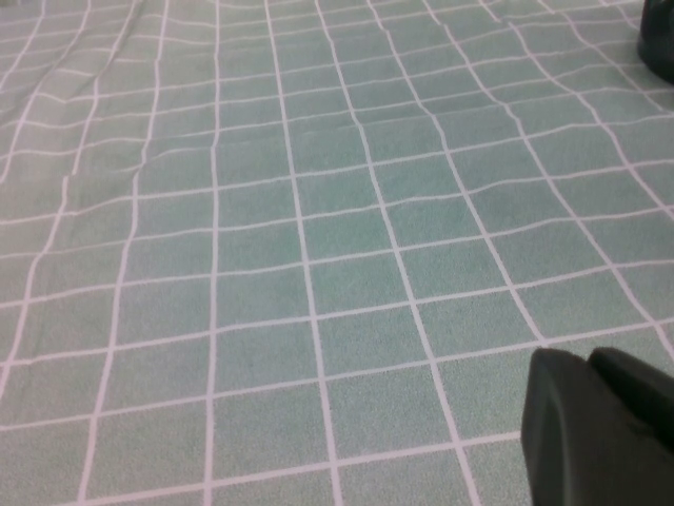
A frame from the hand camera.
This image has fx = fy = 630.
Q: What depth would a depth sensor at the camera report for point x=94, y=202? Reply in plain English.
A: The camera depth at point x=94, y=202 is 37.5 cm.
Q: How far into the scene is point x=193, y=45, counting from the camera? Reply in plain English.
A: From the viewpoint of this photo, point x=193, y=45 is 53.7 cm away.
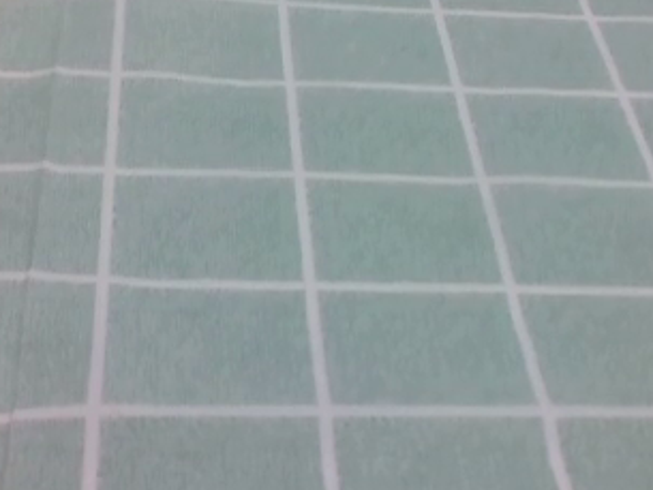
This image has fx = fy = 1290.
Q: What depth would a depth sensor at the camera report for point x=16, y=230? Reply in plain English.
A: The camera depth at point x=16, y=230 is 32.7 cm.
Q: How far into the scene is point x=217, y=377, counting from the camera? Reply in plain English.
A: From the viewpoint of this photo, point x=217, y=377 is 29.6 cm away.
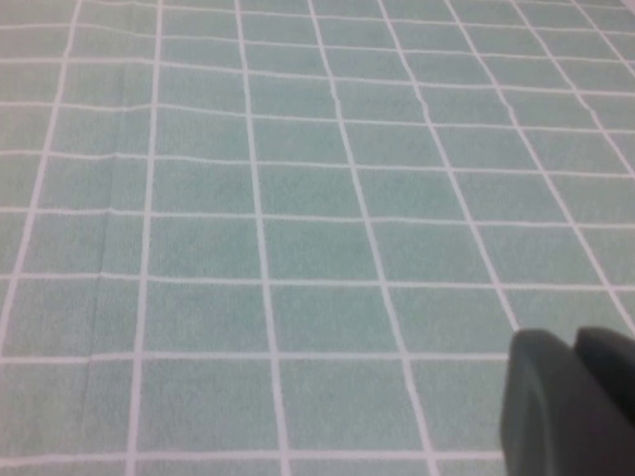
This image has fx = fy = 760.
Q: What depth would a depth sensor at the camera report for point x=148, y=365? Reply in plain English.
A: The camera depth at point x=148, y=365 is 27.9 cm.
Q: How far into the scene is point x=156, y=320, counting from the camera? Reply in plain English.
A: From the viewpoint of this photo, point x=156, y=320 is 29.6 cm away.
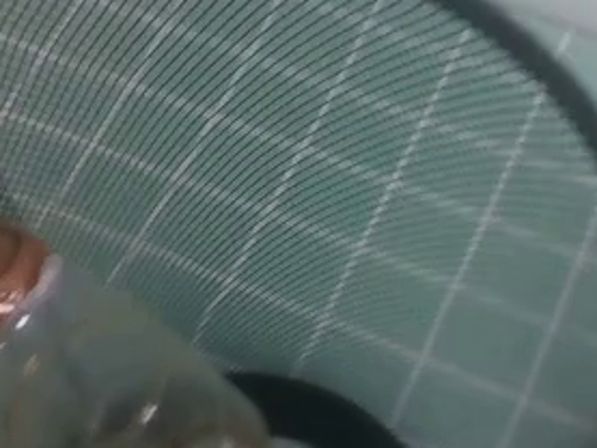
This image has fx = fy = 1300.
Q: What depth would a depth sensor at the camera report for point x=470, y=360? Reply in plain English.
A: The camera depth at point x=470, y=360 is 59.3 cm.
Q: How far into the scene is point x=147, y=266, counting from the camera? Reply in plain English.
A: From the viewpoint of this photo, point x=147, y=266 is 63.4 cm away.
